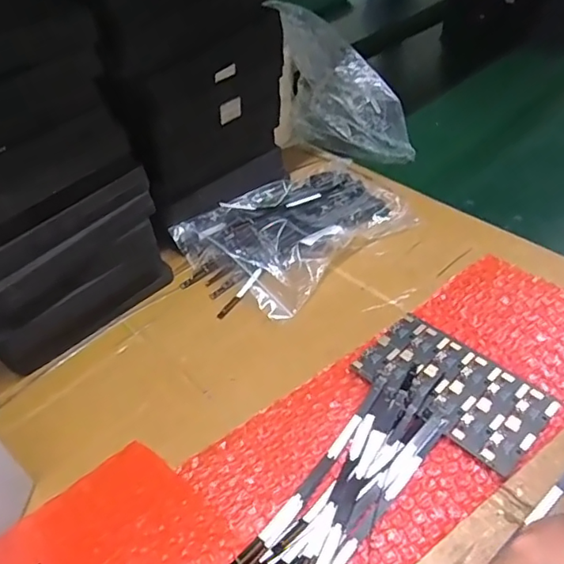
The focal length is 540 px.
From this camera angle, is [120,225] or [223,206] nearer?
[120,225]

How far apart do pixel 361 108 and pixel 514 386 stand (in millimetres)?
338

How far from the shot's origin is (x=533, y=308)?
447 mm

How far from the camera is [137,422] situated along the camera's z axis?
1.347 feet

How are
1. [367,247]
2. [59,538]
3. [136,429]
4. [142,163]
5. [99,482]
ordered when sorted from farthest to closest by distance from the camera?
1. [367,247]
2. [142,163]
3. [136,429]
4. [99,482]
5. [59,538]

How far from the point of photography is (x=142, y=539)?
33.3 centimetres

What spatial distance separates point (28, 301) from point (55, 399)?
0.082m

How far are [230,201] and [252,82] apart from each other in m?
0.116

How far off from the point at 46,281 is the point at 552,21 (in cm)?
95.9

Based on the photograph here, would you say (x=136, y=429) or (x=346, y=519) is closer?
(x=346, y=519)

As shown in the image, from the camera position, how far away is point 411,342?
1.471 feet

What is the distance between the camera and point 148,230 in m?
0.464

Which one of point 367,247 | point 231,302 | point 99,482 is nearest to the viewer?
point 99,482

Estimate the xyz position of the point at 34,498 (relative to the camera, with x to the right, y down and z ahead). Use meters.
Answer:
(-0.165, 0.144, 0.361)

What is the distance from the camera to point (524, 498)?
1.173 feet

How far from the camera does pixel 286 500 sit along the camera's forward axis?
1.184ft

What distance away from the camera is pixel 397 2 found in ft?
5.250

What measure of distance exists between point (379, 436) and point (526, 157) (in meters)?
0.459

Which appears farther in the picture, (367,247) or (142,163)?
(367,247)

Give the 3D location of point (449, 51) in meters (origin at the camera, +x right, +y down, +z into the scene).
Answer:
(0.341, -0.470, 1.109)

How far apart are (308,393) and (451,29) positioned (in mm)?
936

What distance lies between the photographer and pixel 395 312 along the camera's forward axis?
1.576ft

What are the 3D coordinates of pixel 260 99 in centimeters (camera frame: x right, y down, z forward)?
(-2.1, -18.1, 53.6)
